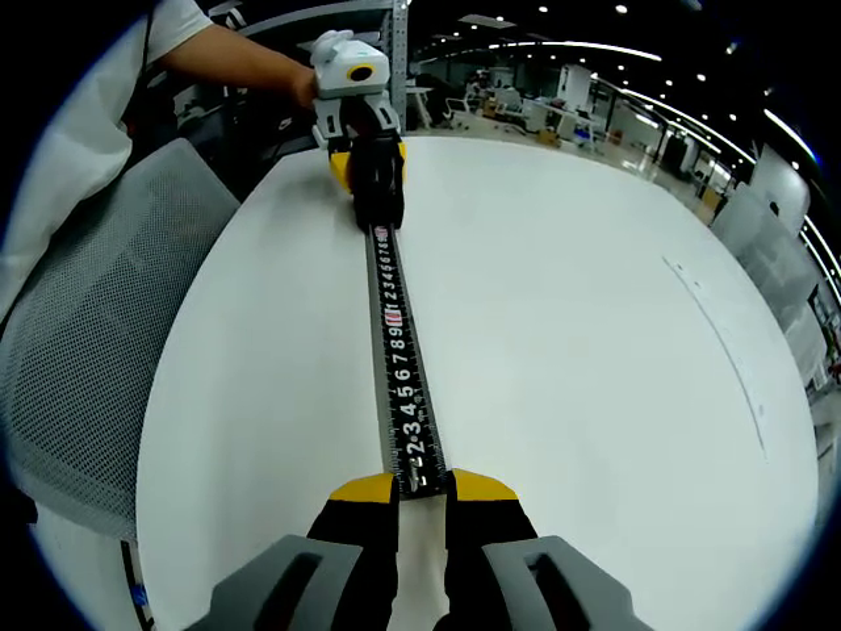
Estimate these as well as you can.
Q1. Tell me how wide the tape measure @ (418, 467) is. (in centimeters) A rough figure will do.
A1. About 3 centimeters.

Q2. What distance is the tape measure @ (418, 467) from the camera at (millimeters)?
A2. About 113 millimeters.

